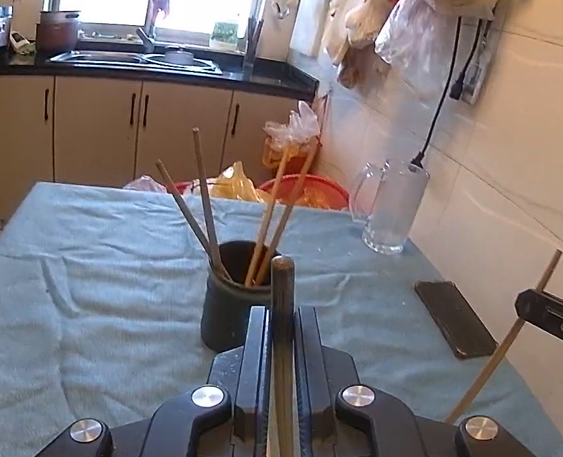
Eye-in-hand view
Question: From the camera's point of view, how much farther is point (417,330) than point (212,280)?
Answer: Approximately 13.9 centimeters

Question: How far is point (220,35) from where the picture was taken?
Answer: Approximately 187.4 centimeters

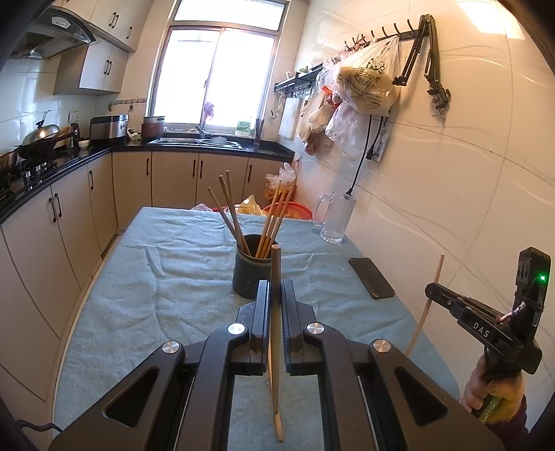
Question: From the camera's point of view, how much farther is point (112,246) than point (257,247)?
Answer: Approximately 93.9 centimeters

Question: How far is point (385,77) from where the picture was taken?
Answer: Approximately 50.7 centimeters

